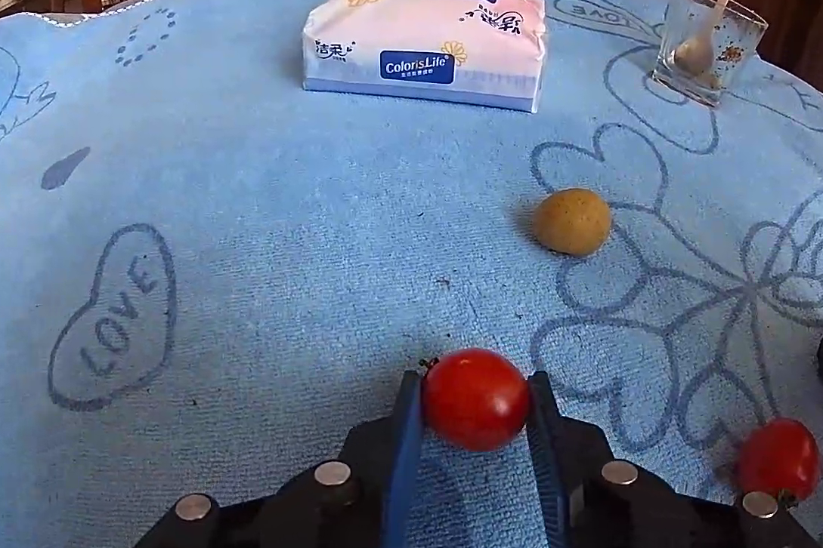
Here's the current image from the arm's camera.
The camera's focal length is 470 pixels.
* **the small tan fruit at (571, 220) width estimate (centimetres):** 2.8
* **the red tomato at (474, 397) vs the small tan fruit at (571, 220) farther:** small tan fruit
